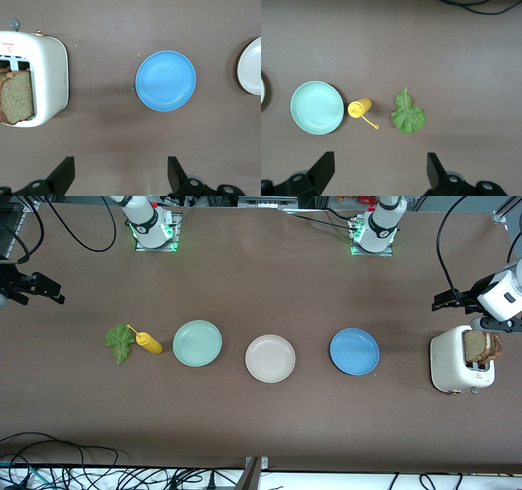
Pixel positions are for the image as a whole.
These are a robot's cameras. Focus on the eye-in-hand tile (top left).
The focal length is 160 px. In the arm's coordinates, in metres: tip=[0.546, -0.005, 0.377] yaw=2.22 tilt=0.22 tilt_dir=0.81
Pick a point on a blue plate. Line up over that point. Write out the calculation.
Blue plate: pixel (166, 80)
Where the gripper would land: (124, 84)
Gap right in the picture ≈ 0.140 m
Gap up in the picture ≈ 0.011 m
Picture right, in the arm's axes = (cos(yaw), sin(yaw)) = (cos(2.22), sin(2.22)) = (-0.605, 0.797)
Picture up, in the arm's axes = (-sin(yaw), cos(yaw)) = (-0.797, -0.605)
Move = gap right · picture right + gap up · picture up = 0.140 · (-0.605, 0.797) + 0.011 · (-0.797, -0.605) = (-0.093, 0.105) m
New position = tip + move = (0.546, -0.005) + (-0.093, 0.105) = (0.453, 0.100) m
Length of the move = √((-0.093)² + 0.105²) = 0.140 m
Lined up before the move (within 0.02 m)? 0.140 ≥ 0.02, so no
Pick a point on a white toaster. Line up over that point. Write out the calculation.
White toaster: pixel (51, 73)
Where the gripper would land: (124, 84)
Gap right in the picture ≈ -0.176 m
Gap up in the picture ≈ 0.057 m
Picture right, in the arm's axes = (cos(yaw), sin(yaw)) = (cos(2.22), sin(2.22)) = (-0.605, 0.797)
Picture up, in the arm's axes = (-sin(yaw), cos(yaw)) = (-0.797, -0.605)
Move = gap right · picture right + gap up · picture up = -0.176 · (-0.605, 0.797) + 0.057 · (-0.797, -0.605) = (0.061, -0.175) m
New position = tip + move = (0.546, -0.005) + (0.061, -0.175) = (0.607, -0.180) m
Length of the move = √(0.061² + (-0.175)²) = 0.185 m
Lined up before the move (within 0.02 m)? 0.185 ≥ 0.02, so no
